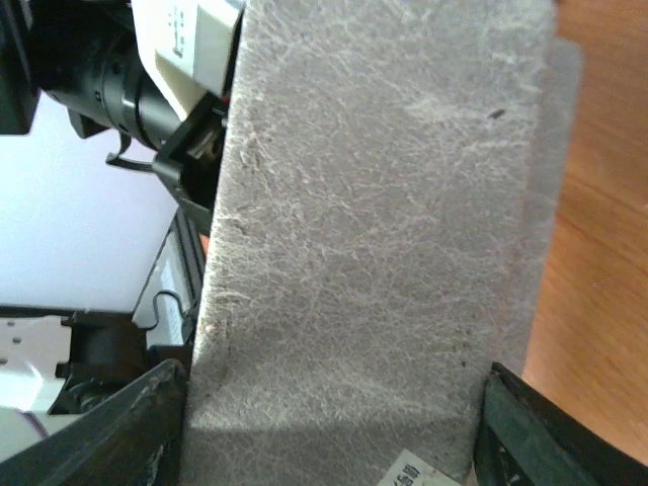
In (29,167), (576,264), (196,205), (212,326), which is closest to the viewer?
(212,326)

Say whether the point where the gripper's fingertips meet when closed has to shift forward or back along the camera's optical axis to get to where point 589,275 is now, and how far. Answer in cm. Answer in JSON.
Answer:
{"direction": "forward", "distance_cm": 7.8}

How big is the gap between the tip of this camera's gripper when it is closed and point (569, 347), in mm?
135

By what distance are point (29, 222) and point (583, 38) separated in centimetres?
67.1

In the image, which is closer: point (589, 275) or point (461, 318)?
point (461, 318)

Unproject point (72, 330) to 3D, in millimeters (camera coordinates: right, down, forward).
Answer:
(-219, 78, 342)

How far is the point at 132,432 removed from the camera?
7.1cm

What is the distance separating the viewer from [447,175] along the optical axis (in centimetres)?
8.2

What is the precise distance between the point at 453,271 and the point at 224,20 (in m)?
0.090

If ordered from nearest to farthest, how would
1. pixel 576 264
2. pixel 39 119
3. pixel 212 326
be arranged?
pixel 212 326 < pixel 576 264 < pixel 39 119

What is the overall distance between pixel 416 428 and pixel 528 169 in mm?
60

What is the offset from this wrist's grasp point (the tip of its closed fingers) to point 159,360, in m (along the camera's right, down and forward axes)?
(-0.162, 0.085, 0.291)

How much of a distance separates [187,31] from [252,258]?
82mm

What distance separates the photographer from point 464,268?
83 millimetres

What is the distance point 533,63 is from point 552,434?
2.81 inches

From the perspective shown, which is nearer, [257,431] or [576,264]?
[257,431]

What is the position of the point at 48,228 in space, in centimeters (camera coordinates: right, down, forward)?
(-40.9, -1.9, 58.2)

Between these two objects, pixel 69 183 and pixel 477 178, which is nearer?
pixel 477 178

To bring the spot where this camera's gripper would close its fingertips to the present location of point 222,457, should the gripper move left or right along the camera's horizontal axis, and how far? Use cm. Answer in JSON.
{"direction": "left", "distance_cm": 2.3}

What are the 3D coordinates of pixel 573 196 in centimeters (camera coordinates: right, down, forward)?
(11.8, -2.1, 18.5)

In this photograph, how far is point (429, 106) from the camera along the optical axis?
81 mm

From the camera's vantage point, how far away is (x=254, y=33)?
0.078 m

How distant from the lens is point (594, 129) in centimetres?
18.3

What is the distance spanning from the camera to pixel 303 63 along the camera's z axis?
79 mm

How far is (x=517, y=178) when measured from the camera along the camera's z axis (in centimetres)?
8.2

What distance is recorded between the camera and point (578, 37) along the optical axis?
19.7 centimetres
